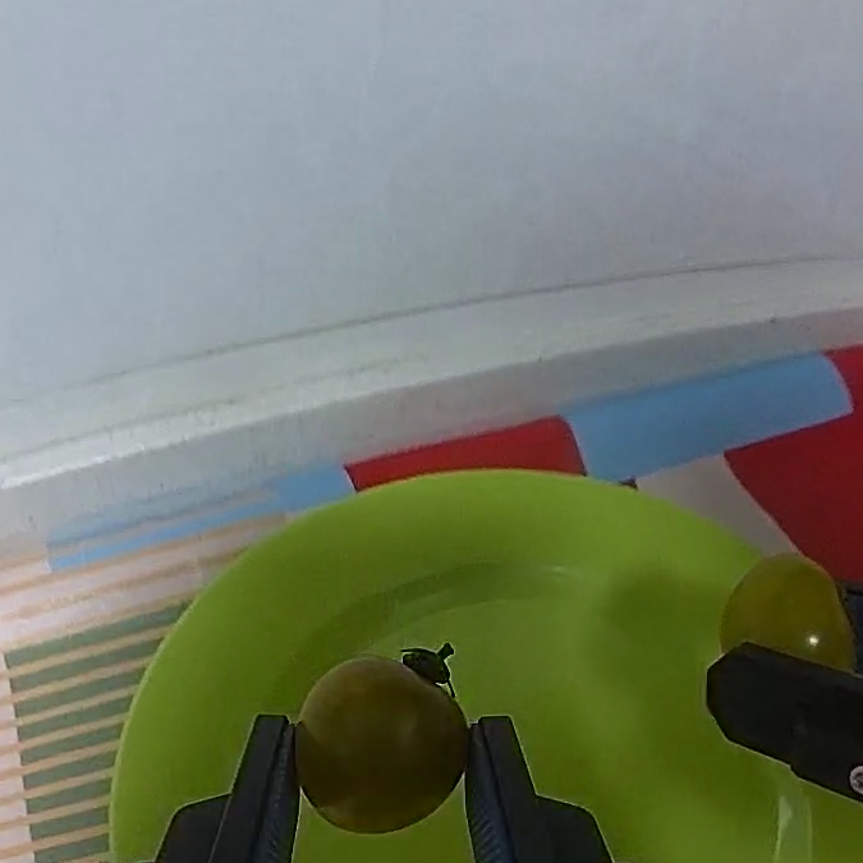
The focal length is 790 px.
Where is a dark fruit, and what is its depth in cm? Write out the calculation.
Position in the image: (379, 730)
Opposite edges: (373, 657), (389, 832)
Size in pixels = √((389 - 373)² + (832 - 657)²) = 176 px
True size ≈ 2.6 cm
Distance = focal length · true size / size in pixels = 790 · 2.6 / 176 = 11.7 cm
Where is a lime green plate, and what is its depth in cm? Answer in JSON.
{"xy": [578, 597], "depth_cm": 23.9}
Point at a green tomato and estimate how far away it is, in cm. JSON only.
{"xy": [784, 602], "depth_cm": 13.3}
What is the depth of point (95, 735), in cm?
21.3
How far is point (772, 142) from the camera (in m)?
0.254
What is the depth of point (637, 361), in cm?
29.1
